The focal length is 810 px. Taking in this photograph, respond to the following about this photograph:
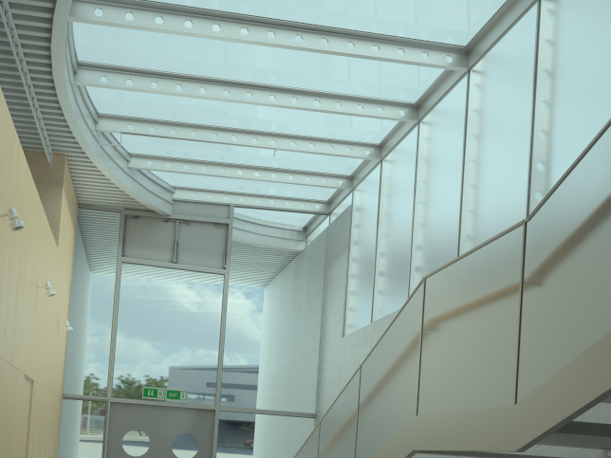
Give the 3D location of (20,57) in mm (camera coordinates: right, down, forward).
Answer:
(-3031, -1743, 9535)

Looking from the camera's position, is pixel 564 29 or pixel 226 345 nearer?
pixel 564 29

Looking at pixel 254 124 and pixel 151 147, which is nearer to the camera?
pixel 254 124

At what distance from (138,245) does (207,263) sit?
1.29 meters

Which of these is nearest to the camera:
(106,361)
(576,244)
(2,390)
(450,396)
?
(576,244)

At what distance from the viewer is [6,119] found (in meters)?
7.41

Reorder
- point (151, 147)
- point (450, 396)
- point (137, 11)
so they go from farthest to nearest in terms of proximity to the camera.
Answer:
1. point (151, 147)
2. point (137, 11)
3. point (450, 396)

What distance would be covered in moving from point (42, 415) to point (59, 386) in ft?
8.10

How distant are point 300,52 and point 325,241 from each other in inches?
256

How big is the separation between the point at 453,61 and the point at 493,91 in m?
1.00

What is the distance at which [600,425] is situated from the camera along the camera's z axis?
13.1 feet

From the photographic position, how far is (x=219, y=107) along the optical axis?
12.1 m

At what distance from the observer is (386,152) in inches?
515

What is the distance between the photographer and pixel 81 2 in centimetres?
930

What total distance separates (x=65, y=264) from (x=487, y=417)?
10.6 m

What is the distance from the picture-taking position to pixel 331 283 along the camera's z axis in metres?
15.6

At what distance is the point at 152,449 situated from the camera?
1474cm

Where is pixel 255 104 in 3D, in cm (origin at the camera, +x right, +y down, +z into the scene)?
(-64, -155, 1135)

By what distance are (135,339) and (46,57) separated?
6766 mm

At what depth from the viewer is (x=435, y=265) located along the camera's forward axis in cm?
1024

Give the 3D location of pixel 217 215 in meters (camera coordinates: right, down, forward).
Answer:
(-1.67, -0.20, 16.13)

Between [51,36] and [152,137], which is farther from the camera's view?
[152,137]

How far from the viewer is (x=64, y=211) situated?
13105 mm
